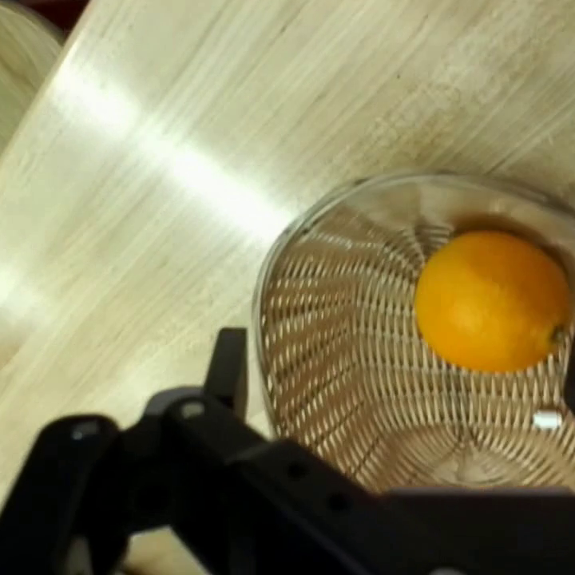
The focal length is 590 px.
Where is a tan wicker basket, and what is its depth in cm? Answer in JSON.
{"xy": [332, 319], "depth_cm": 27.3}
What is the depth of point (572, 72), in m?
0.221
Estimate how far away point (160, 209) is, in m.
0.307
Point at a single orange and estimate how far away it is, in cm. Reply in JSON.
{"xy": [491, 301], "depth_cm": 20.5}
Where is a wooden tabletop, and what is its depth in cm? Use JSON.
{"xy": [148, 239], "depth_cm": 31.9}
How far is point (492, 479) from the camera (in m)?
0.305
